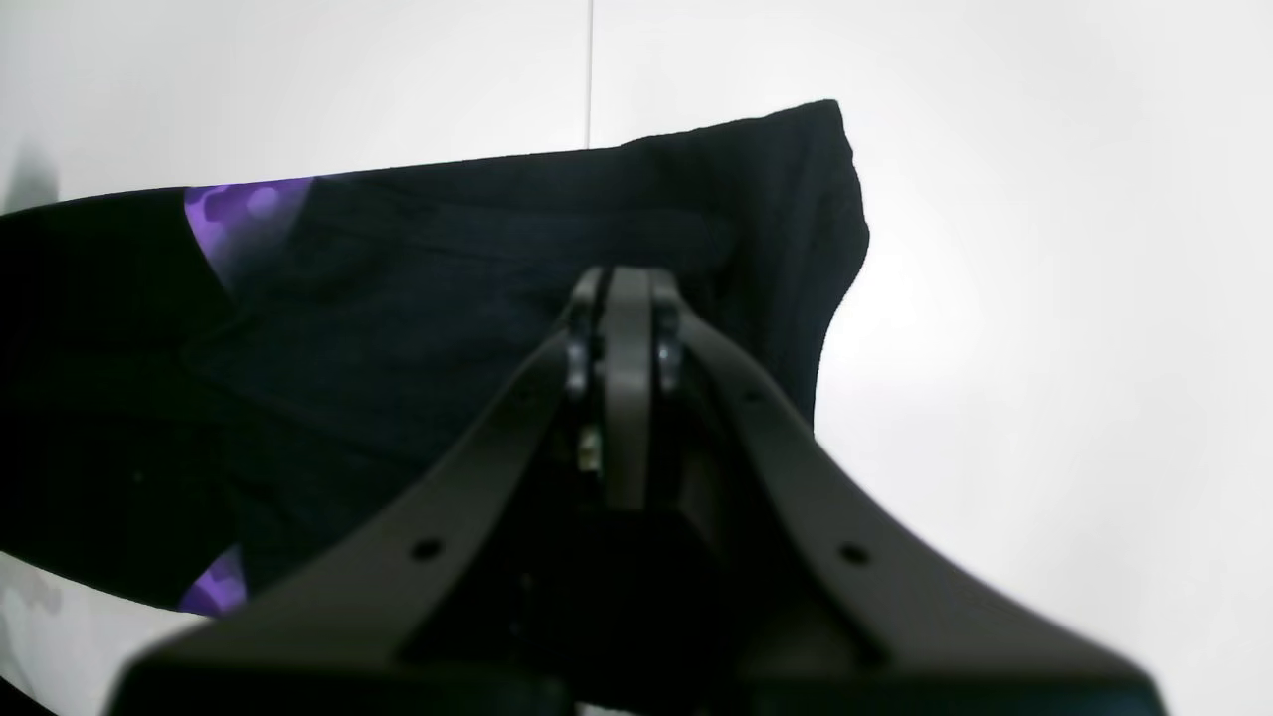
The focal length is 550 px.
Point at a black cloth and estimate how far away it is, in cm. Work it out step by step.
Location: (404, 301)
Edges: (197, 411), (862, 210)
Span in the image = sqrt((862 - 197)^2 + (411 - 210)^2) = 695 px
Real span: about 26.0 cm
Depth = focal length * real span / span in the image = 550 * 26.0 / 695 = 20.6 cm
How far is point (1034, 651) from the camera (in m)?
0.05
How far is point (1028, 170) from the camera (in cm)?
17.5
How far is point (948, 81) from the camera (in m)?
0.18
